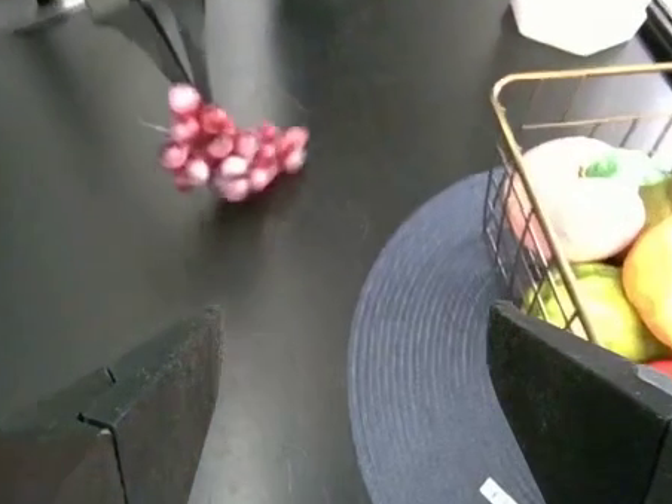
Estimate the camera's range to the surface at (497, 43). I need it in inches.
=> 19.4
Estimate the camera's range to the surface at (339, 17). I need it in inches.
=> 20.2
Estimate the camera's range to the surface at (252, 445). I need it in inches.
=> 11.1
Estimate the camera's range to the surface at (155, 91). I need it in inches.
=> 17.6
